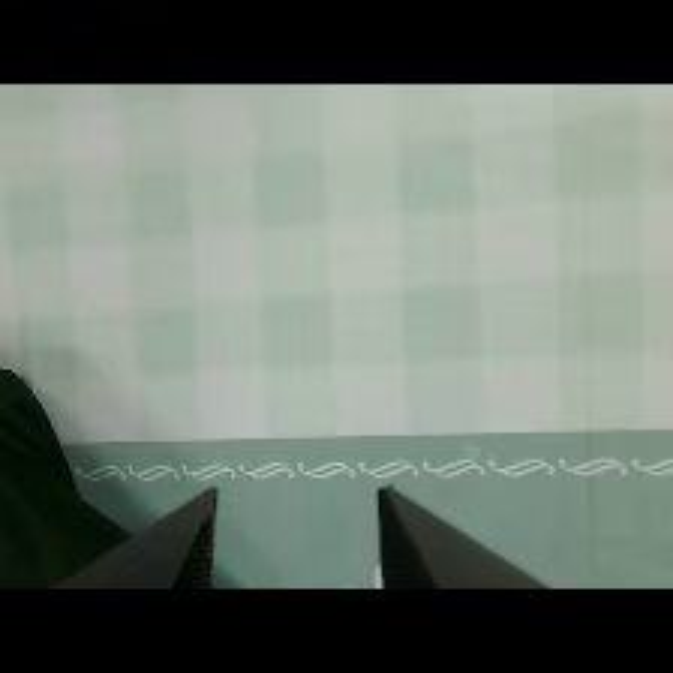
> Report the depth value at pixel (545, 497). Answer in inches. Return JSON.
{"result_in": 14.6}
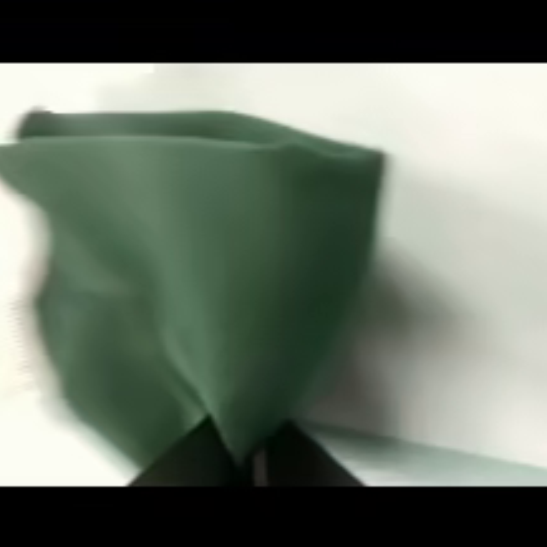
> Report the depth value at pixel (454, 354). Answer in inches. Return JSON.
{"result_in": 7.2}
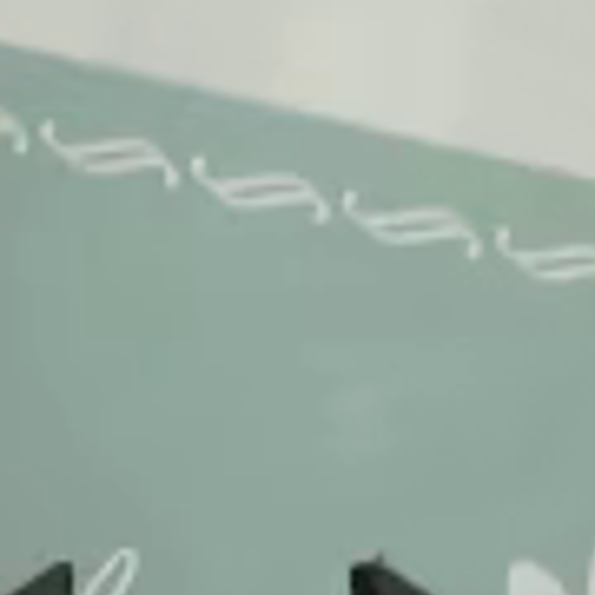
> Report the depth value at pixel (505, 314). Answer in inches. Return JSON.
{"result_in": 13.9}
